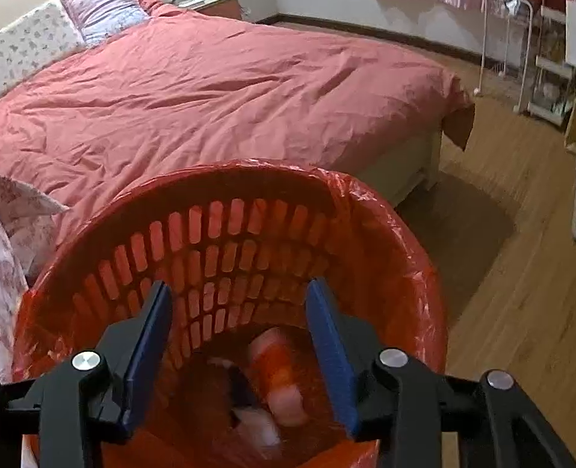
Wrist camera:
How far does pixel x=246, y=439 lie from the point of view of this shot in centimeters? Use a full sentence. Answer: The distance from the camera to pixel x=246, y=439 is 31.5 cm.
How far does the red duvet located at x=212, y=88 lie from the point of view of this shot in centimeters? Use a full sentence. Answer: The distance from the camera to the red duvet located at x=212, y=88 is 97.5 cm.
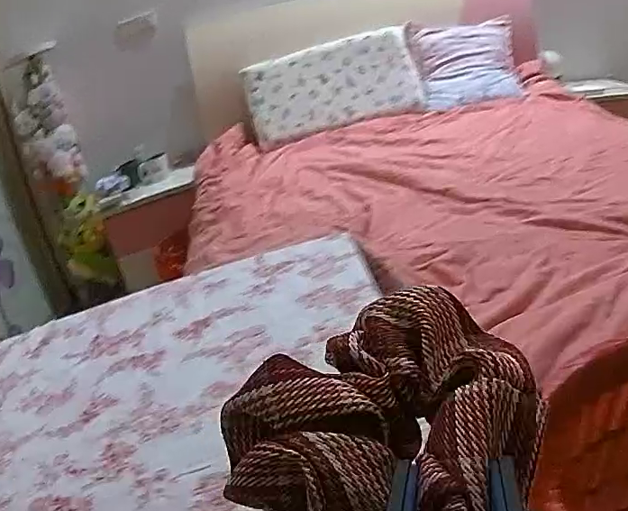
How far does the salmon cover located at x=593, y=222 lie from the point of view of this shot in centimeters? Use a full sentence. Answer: The distance from the camera to the salmon cover located at x=593, y=222 is 102.3 cm.
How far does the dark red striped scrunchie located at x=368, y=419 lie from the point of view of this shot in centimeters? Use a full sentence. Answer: The distance from the camera to the dark red striped scrunchie located at x=368, y=419 is 11.8 cm.
